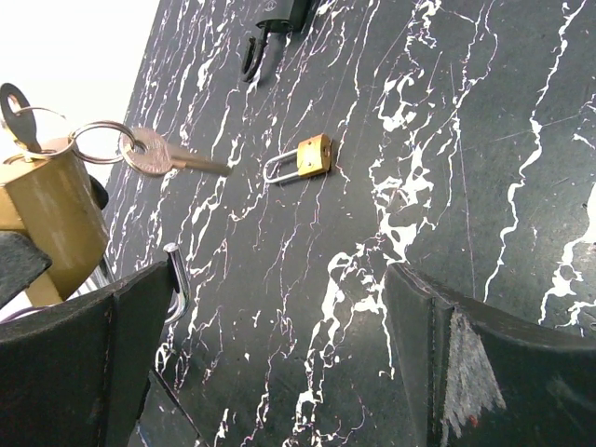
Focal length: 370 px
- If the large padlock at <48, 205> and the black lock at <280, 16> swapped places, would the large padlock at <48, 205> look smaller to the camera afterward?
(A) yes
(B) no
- A
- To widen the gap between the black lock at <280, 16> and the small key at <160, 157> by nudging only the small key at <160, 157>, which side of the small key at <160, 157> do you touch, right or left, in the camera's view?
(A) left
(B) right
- B
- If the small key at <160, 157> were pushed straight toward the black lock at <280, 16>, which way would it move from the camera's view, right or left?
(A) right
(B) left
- A
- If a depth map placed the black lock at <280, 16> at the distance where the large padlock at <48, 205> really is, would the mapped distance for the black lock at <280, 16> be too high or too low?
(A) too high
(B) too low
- B
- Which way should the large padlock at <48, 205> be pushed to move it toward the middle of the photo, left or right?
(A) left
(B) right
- B
